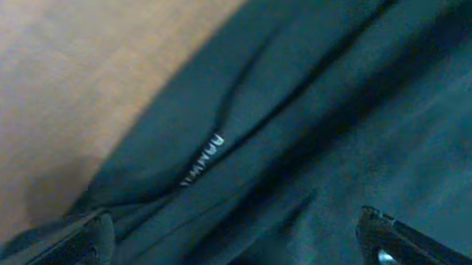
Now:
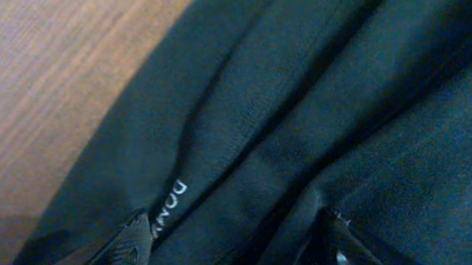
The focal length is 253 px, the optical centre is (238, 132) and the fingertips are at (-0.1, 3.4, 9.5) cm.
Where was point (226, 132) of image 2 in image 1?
[253, 106]
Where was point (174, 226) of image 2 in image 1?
[210, 166]
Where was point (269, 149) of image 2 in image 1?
[282, 119]
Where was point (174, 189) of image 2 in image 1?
[213, 141]
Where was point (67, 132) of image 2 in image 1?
[131, 97]
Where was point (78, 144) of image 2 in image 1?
[140, 106]
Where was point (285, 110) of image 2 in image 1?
[296, 93]
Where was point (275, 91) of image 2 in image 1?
[290, 79]
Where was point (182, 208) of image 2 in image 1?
[219, 153]
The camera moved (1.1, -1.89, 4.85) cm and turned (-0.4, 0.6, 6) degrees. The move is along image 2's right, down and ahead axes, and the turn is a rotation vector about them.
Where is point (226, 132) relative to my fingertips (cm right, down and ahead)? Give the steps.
Same point in image 1: (253, 106)
Lens distortion: small
Without the rotation = (253, 106) rotated by (0.4, -0.6, -6) degrees = (247, 103)
Disparity in y = 103 - 132 = -29 px
Pixels from centre = 103 - 132 = -29 px
Depth = (focal length * move down - pixels from centre * move ahead) / disparity = (253 * (-1.89) - (-29) * 4.85) / (-29) = (-478.17 - (-140.65)) / (-29) = -337.52 / (-29) = 11.6 cm
Right of the camera = (x - centre x) * depth / focal length = (226 - 238) * 11.6 / 253 = -0.6 cm
Down from the camera = (y - centre y) * depth / focal length = (132 - 132) * 11.6 / 253 = 0.0 cm
Offset = (right, down, depth) - fingertips = (-0.6, 0.0, 11.6) - (-0.1, 3.4, 9.5) = (-0.5, -3.4, 2.1) cm
Would the fingertips close on that exact spot? no
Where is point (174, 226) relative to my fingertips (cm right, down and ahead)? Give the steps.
Same point in image 1: (210, 166)
Lens distortion: small
Without the rotation = (210, 166) rotated by (0.4, -0.6, -6) degrees = (211, 167)
Disparity in y = 167 - 226 = -59 px
Pixels from centre = 167 - 132 = 35 px
Depth = (focal length * move down - pixels from centre * move ahead) / disparity = (253 * (-1.89) - 35 * 4.85) / (-59) = (-478.17 - 169.75) / (-59) = -647.92 / (-59) = 11.0 cm
Right of the camera = (x - centre x) * depth / focal length = (174 - 238) * 11.0 / 253 = -2.8 cm
Down from the camera = (y - centre y) * depth / focal length = (226 - 132) * 11.0 / 253 = 4.1 cm
Offset = (right, down, depth) - fingertips = (-2.8, 4.1, 11.0) - (-0.1, 3.4, 9.5) = (-2.7, 0.7, 1.5) cm
Would the fingertips close on that exact spot? maybe
